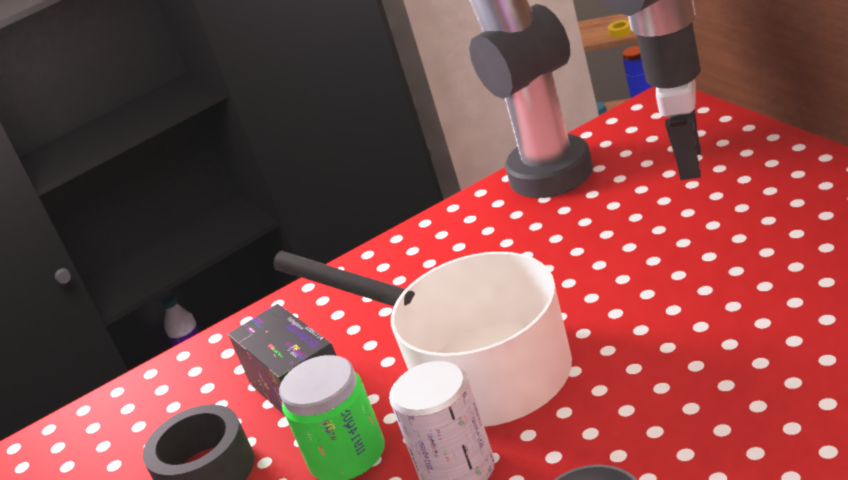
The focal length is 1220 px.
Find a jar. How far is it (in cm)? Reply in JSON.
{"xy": [331, 418], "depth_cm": 115.8}
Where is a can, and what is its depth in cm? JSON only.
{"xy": [442, 423], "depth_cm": 109.3}
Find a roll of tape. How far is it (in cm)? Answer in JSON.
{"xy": [196, 439], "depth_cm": 129.9}
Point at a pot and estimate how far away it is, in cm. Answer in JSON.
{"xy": [471, 321], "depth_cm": 134.3}
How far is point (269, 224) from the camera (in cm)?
246.3
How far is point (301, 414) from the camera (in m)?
1.162
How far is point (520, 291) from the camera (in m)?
1.310
